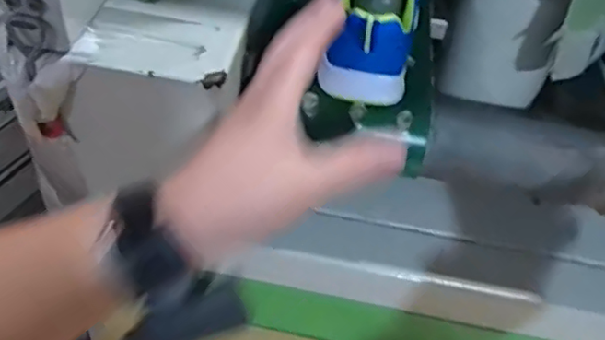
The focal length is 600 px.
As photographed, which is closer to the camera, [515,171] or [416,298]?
[515,171]

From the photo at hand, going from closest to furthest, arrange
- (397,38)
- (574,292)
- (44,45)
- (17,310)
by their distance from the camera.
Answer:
(17,310), (44,45), (397,38), (574,292)

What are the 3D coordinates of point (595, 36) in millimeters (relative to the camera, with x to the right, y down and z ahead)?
(218, -100, 453)

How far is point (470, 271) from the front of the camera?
1.650 ft

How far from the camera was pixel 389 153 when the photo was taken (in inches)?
12.96

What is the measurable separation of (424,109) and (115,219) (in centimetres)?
24.2

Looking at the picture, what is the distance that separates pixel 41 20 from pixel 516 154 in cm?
33.0

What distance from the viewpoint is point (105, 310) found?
31.5cm

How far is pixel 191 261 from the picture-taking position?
316 mm

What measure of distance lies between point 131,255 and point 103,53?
14.3cm

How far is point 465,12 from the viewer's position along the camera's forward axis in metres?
0.51

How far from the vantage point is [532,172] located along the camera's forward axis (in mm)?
436

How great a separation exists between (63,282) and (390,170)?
7.04 inches

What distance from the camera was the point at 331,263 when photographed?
49.1 centimetres

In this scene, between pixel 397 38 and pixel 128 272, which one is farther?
pixel 397 38

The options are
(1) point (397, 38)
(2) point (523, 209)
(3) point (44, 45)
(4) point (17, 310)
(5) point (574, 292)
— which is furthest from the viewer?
(2) point (523, 209)

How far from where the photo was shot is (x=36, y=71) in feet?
1.20

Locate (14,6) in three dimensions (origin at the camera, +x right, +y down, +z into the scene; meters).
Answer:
(-0.170, -0.096, 0.339)

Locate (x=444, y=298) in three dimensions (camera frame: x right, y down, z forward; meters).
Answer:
(0.114, 0.103, 0.501)

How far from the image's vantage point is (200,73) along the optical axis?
37.1 cm

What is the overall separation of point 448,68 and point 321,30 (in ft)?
0.79

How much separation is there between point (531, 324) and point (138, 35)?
0.38 meters

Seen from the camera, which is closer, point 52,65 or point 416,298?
point 52,65
